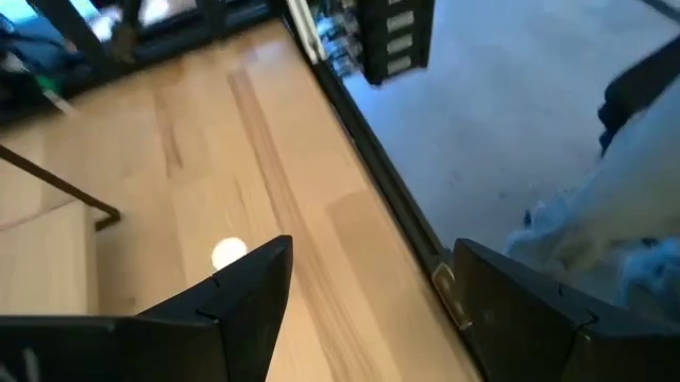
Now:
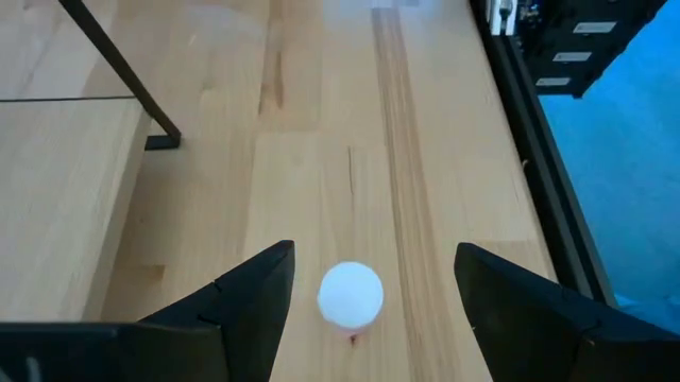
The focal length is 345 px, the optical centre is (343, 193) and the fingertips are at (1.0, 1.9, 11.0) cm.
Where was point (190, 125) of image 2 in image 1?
[123, 203]
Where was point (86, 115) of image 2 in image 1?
[46, 224]
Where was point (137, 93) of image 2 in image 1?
[76, 195]
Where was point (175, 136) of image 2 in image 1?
[115, 213]
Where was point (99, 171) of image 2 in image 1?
[68, 252]
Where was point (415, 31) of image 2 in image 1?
[261, 79]
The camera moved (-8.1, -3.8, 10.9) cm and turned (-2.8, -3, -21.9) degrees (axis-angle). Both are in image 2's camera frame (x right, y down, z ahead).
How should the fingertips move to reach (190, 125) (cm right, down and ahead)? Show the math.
Same point in image 1: (123, 203)
Lens distortion: small, but the shift is too small to rely on once the turn is undone
Depth by eye ~ 25.6 cm
Right of the camera = (x - centre x) * depth / focal length = (190 - 343) * 25.6 / 345 = -11.4 cm
Down from the camera = (y - centre y) * depth / focal length = (125 - 193) * 25.6 / 345 = -5.0 cm
Offset = (right, down, depth) - fingertips = (-11.4, -5.0, 25.6) - (1.0, 1.9, 11.0) = (-12.4, -6.9, 14.6) cm
Between the fingers? no
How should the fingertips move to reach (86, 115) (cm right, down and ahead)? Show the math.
Same point in image 1: (46, 224)
Lens distortion: small, but the shift is too small to rely on once the turn is undone
Depth by eye ~ 20.2 cm
Right of the camera ~ -15.2 cm
Down from the camera ~ -4.7 cm
Offset = (right, down, depth) - fingertips = (-15.2, -4.7, 20.2) - (1.0, 1.9, 11.0) = (-16.2, -6.6, 9.2) cm
Between the fingers? no
